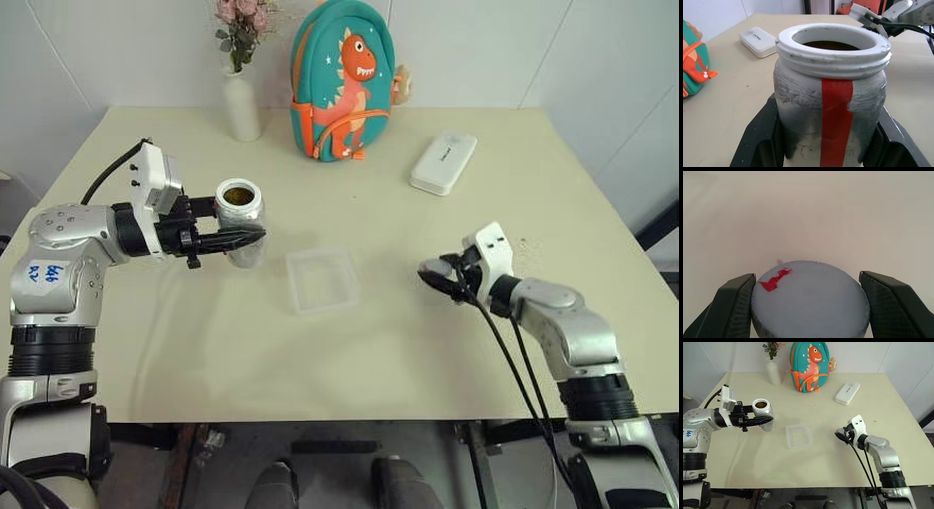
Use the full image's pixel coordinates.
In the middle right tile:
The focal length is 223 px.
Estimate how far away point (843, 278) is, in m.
0.10
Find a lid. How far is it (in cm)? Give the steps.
Location: (809, 309)
Edges: (751, 307), (869, 316)
Span in the image = sqrt((869 - 751)**2 + (316 - 307)**2) = 118 px
True span ~ 4.4 cm
Distance from the camera = focal length * true span / span in the image = 223 * 4.4 / 118 = 8.3 cm
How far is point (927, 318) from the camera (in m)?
0.06
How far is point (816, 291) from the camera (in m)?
0.09
